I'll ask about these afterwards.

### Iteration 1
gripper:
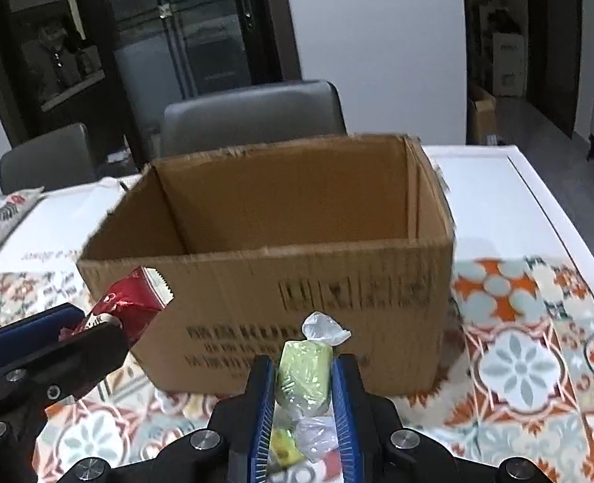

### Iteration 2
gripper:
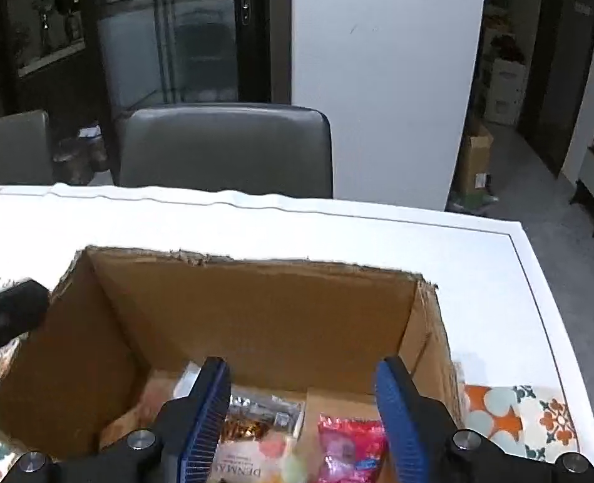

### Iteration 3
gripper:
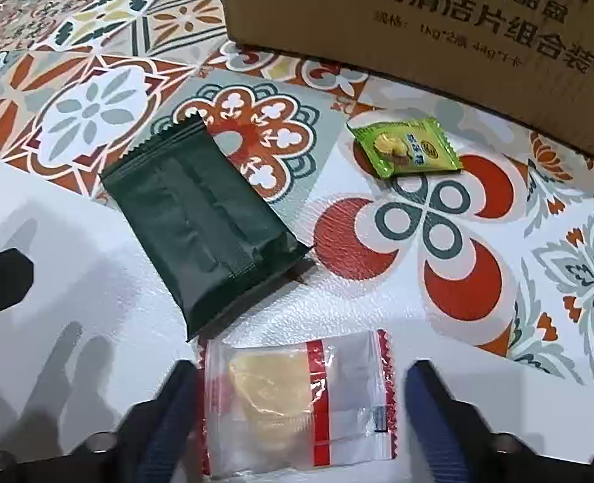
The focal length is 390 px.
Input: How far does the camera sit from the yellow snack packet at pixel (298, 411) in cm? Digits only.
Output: 11.1
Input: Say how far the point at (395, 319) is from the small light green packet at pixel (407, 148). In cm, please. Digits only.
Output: 7.0
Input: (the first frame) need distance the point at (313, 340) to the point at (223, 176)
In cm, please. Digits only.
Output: 23.7
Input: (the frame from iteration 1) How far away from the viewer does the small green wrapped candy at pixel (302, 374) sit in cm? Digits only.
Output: 12.1
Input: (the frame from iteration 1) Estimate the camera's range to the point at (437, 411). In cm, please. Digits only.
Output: 26.0
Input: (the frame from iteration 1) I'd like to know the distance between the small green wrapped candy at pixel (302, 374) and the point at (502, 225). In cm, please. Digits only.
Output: 39.7
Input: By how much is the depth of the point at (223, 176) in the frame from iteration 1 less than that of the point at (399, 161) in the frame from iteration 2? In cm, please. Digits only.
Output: 100.3
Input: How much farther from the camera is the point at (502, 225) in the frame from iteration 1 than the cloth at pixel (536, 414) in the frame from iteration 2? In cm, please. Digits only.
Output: 13.4
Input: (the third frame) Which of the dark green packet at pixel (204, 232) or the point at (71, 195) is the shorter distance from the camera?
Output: dark green packet at pixel (204, 232)
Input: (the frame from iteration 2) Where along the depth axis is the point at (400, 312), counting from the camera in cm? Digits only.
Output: 24.2
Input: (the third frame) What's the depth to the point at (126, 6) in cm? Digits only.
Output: 25.4
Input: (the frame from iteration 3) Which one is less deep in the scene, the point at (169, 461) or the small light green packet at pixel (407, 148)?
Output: point at (169, 461)
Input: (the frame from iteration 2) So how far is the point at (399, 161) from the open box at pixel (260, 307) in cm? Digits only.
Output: 120.1
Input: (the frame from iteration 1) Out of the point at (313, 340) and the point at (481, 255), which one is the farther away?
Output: point at (481, 255)
